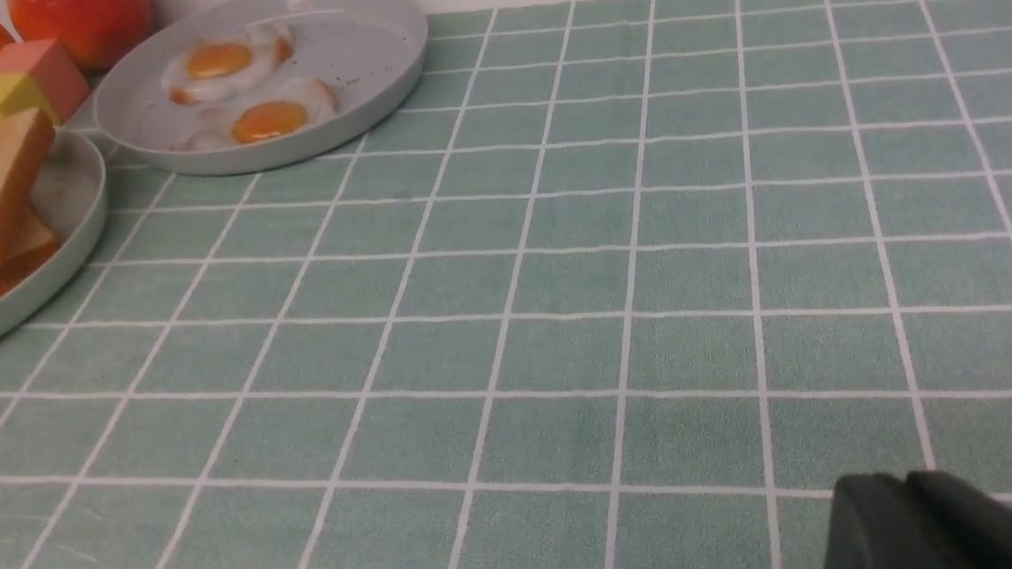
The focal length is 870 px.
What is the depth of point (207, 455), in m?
0.314
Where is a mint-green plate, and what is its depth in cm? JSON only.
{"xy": [69, 190], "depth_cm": 44.2}
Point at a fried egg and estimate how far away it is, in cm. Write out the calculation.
Location: (218, 67)
Opposite edges: (163, 84), (293, 46)
Span in pixels = √((293 - 163)² + (84 - 46)²) = 135 px
Real span ≈ 7.9 cm
Distance = focal length · real span / span in pixels = 870 · 7.9 / 135 = 50.9 cm
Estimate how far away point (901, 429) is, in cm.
28.0
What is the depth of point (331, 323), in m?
0.356
